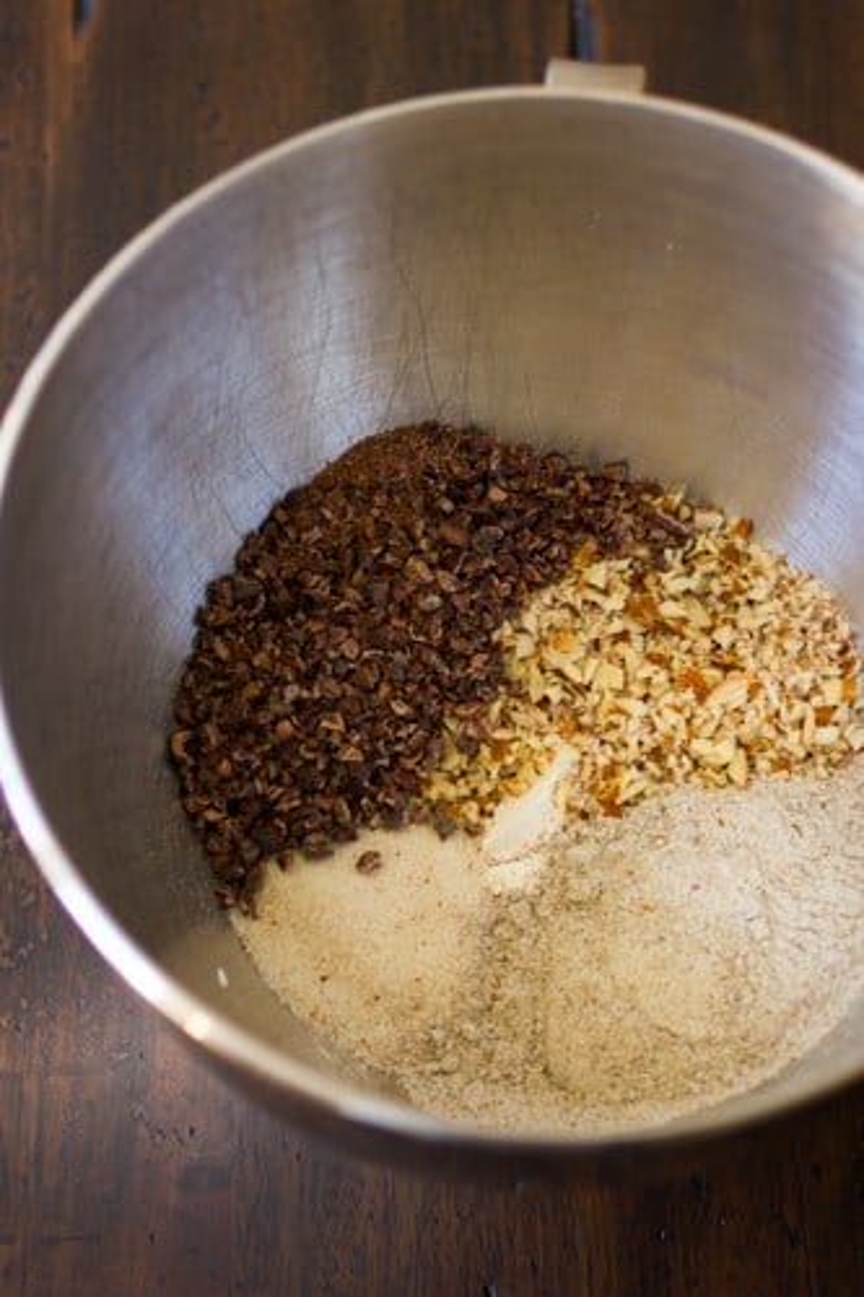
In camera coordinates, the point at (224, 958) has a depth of 0.55 meters.
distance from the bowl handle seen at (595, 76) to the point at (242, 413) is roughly 0.13 meters
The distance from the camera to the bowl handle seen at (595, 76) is 0.57 meters.
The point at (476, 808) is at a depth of 0.58 meters.
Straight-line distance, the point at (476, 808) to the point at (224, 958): 0.08 meters.
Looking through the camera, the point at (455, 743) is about 0.58 meters away.
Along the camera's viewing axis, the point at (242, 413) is 0.60 meters out.
